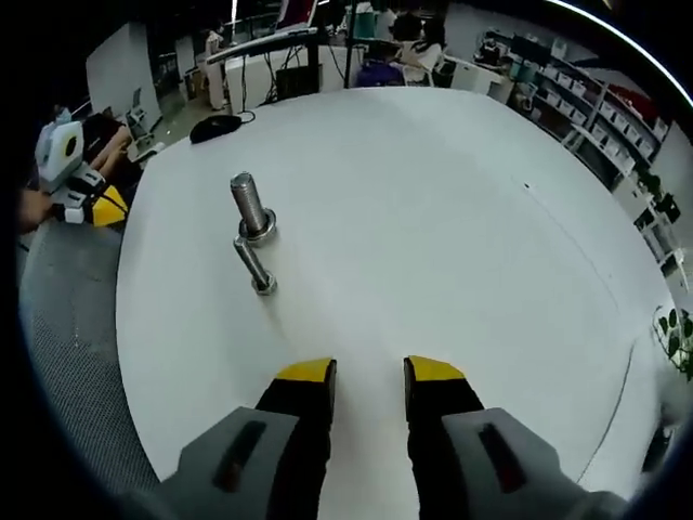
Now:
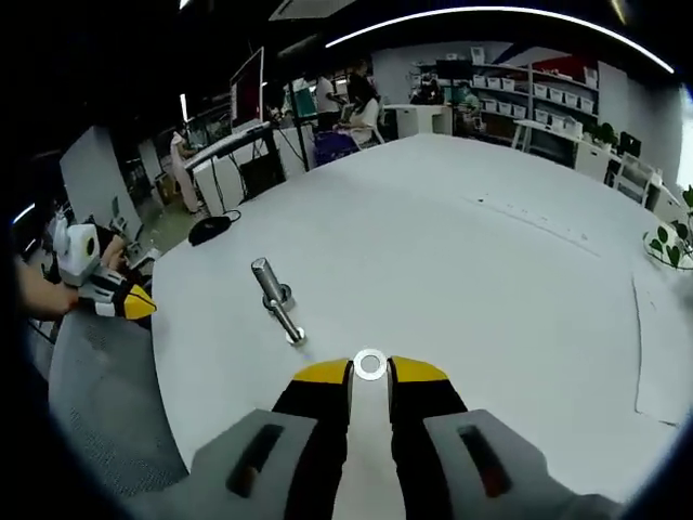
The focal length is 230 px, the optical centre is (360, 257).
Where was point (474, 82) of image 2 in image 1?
[545, 71]
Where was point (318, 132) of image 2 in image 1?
[369, 59]
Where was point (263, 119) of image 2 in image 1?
[311, 24]
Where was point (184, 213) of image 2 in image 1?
[206, 109]
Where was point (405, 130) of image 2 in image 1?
[459, 85]
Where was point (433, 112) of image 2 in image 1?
[493, 79]
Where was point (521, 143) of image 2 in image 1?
[569, 146]
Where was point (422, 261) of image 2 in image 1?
[446, 232]
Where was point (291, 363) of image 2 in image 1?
[252, 315]
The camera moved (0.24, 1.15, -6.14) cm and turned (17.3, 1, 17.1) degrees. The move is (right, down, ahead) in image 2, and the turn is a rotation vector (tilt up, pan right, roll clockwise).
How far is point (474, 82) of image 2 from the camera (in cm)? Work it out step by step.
Same point in image 1: (545, 71)
Lens distortion: too large to triangulate
Depth by eye ≈ 387.5 cm
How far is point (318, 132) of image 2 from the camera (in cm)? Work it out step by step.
Same point in image 1: (369, 59)
Lens distortion: too large to triangulate
Depth by eye ≈ 218.6 cm
